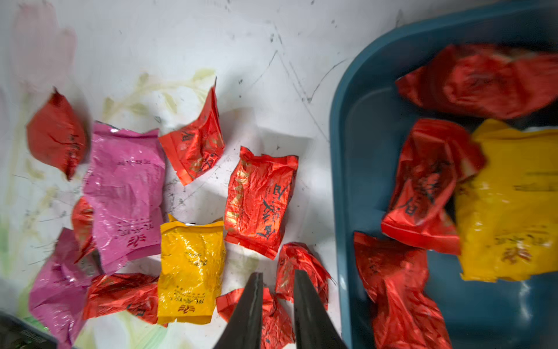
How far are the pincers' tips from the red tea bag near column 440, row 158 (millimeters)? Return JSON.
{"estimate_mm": 138}
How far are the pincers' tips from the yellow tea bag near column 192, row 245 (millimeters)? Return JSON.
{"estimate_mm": 117}
